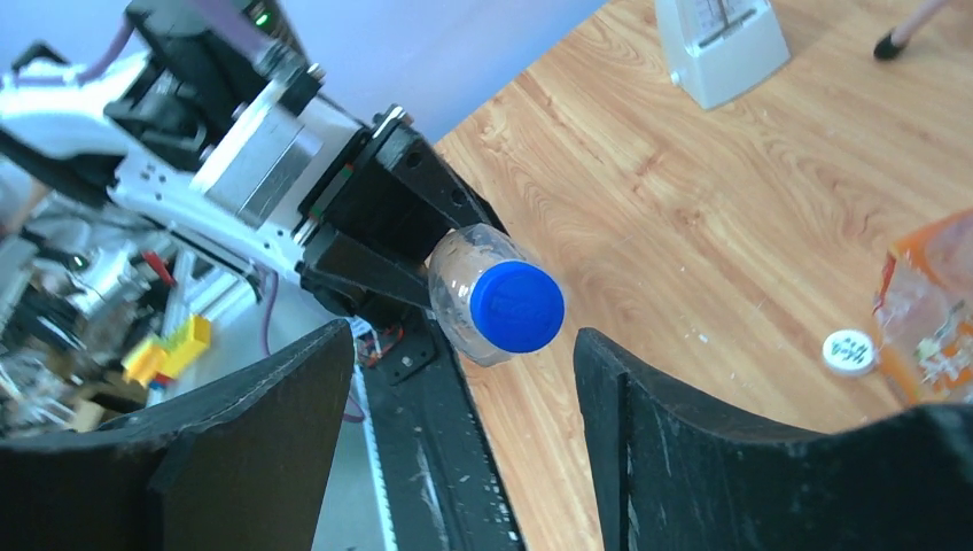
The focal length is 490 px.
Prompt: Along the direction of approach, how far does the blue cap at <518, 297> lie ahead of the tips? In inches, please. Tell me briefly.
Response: The approach-axis offset between the TCP and the blue cap at <518, 297> is 0.5 in.

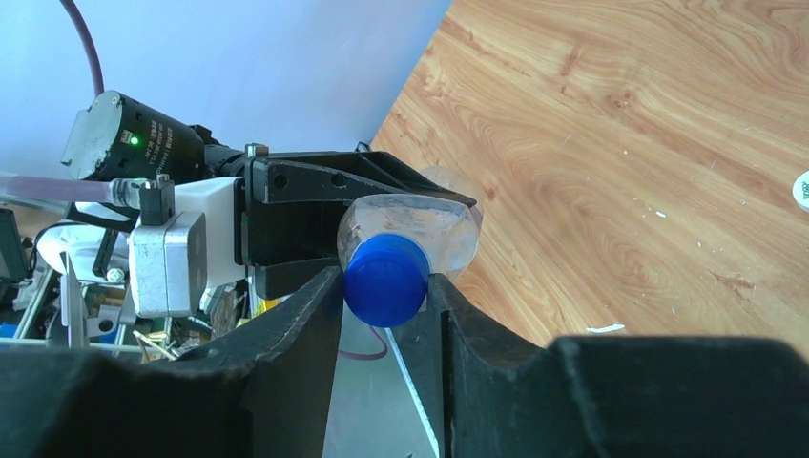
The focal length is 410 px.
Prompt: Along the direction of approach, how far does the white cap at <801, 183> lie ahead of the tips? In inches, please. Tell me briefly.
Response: The approach-axis offset between the TCP and the white cap at <801, 183> is 4.2 in.

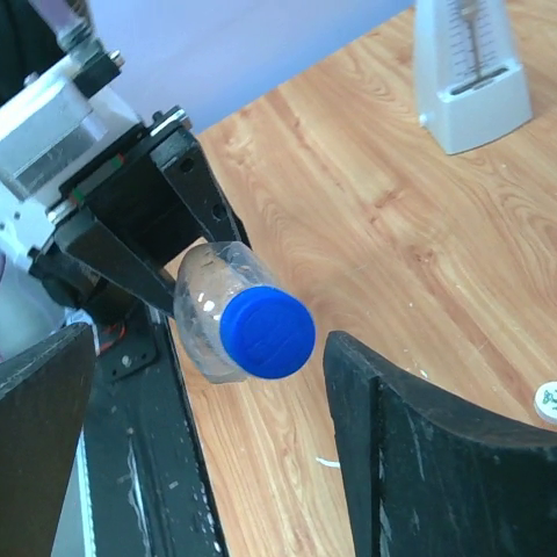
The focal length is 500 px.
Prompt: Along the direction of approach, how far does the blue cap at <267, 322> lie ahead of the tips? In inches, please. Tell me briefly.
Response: The approach-axis offset between the TCP and the blue cap at <267, 322> is 0.4 in.

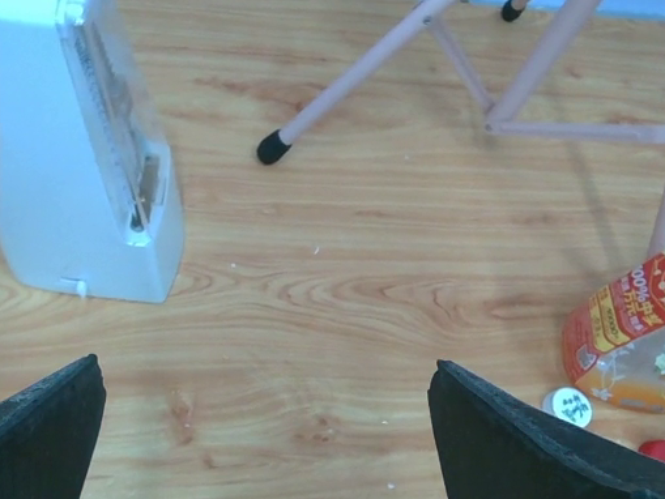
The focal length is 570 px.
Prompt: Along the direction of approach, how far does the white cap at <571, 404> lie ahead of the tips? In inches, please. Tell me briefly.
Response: The approach-axis offset between the TCP and the white cap at <571, 404> is 4.4 in.

